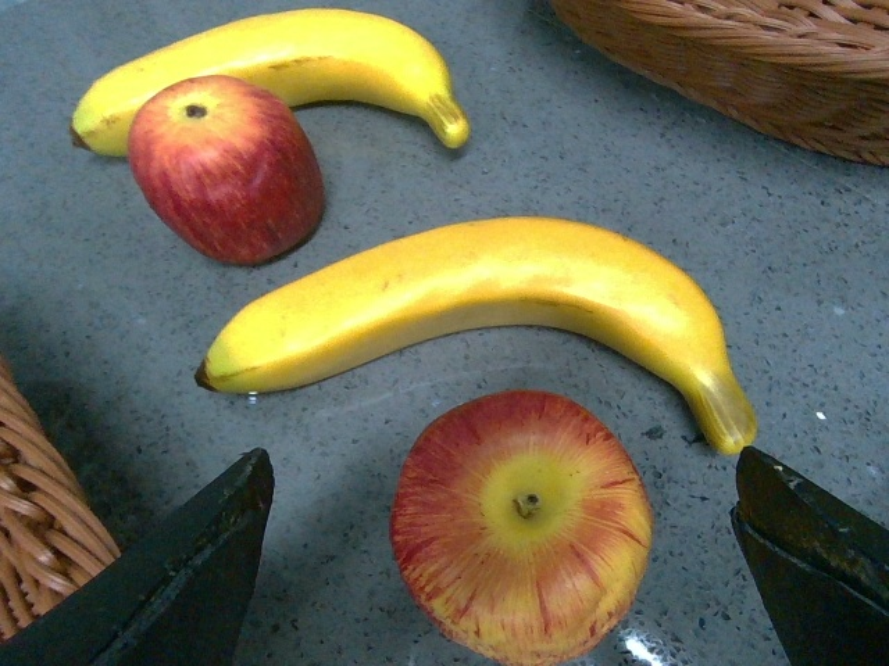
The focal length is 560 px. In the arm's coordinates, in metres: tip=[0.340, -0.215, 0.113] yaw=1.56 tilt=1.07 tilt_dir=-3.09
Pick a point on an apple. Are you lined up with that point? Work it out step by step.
Apple: pixel (522, 523)
Going straight down, the gripper lands at: (493, 502)
Gap right in the picture ≈ 0.006 m
Gap up in the picture ≈ -0.005 m
Picture right, in the arm's axes = (cos(yaw), sin(yaw)) = (cos(1.56), sin(1.56)) = (0.011, 1.000)
Picture up, in the arm's axes = (-sin(yaw), cos(yaw)) = (-1.000, 0.011)
Move = gap right × picture right + gap up × picture up = 0.006 × (0.011, 1.000) + (-0.005) × (-1.000, 0.011) = (0.005, 0.006) m
Goal = tip + move = (0.340, -0.215) + (0.005, 0.006) = (0.345, -0.209) m
Length of the move = √(0.005² + 0.006²) = 0.008 m
Lined up (within 0.02 m)? 0.008 < 0.02, so yes
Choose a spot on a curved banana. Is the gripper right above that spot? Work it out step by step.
Curved banana: pixel (545, 271)
Going straight down, the gripper lands at: (493, 502)
Gap right in the picture ≈ 0.020 m
Gap up in the picture ≈ 0.085 m
Picture right, in the arm's axes = (cos(yaw), sin(yaw)) = (cos(1.56), sin(1.56)) = (0.011, 1.000)
Picture up, in the arm's axes = (-sin(yaw), cos(yaw)) = (-1.000, 0.011)
Move = gap right × picture right + gap up × picture up = 0.020 × (0.011, 1.000) + 0.085 × (-1.000, 0.011) = (-0.085, 0.021) m
Goal = tip + move = (0.340, -0.215) + (-0.085, 0.021) = (0.255, -0.194) m
Length of the move = √((-0.085)² + 0.021²) = 0.088 m
Lined up (within 0.02 m)? 0.088 ≥ 0.02, so no
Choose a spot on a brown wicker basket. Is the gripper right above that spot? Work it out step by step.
Brown wicker basket: pixel (795, 68)
Going straight down, the gripper lands at: (493, 502)
Gap right in the picture ≈ 0.114 m
Gap up in the picture ≈ 0.154 m
Picture right, in the arm's axes = (cos(yaw), sin(yaw)) = (cos(1.56), sin(1.56)) = (0.011, 1.000)
Picture up, in the arm's axes = (-sin(yaw), cos(yaw)) = (-1.000, 0.011)
Move = gap right × picture right + gap up × picture up = 0.114 × (0.011, 1.000) + 0.154 × (-1.000, 0.011) = (-0.153, 0.116) m
Goal = tip + move = (0.340, -0.215) + (-0.153, 0.116) = (0.187, -0.099) m
Length of the move = √((-0.153)² + 0.116²) = 0.192 m
Lined up (within 0.02 m)? 0.192 ≥ 0.02, so no
